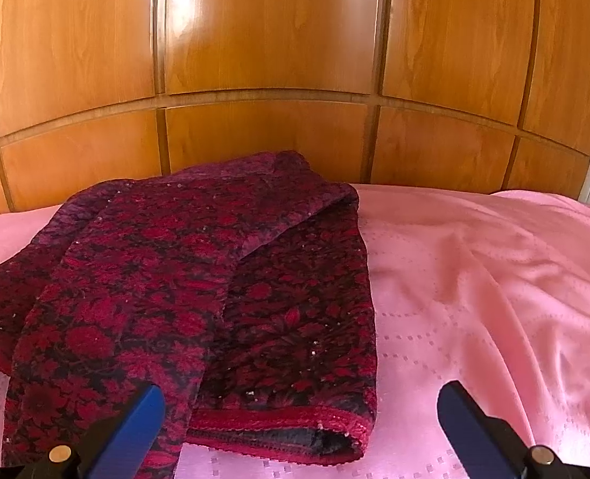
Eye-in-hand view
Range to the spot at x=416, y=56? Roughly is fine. 52 centimetres
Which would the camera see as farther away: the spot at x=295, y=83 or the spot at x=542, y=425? The spot at x=295, y=83
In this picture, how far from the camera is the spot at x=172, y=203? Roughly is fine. 30 centimetres
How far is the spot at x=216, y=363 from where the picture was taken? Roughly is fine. 22 centimetres
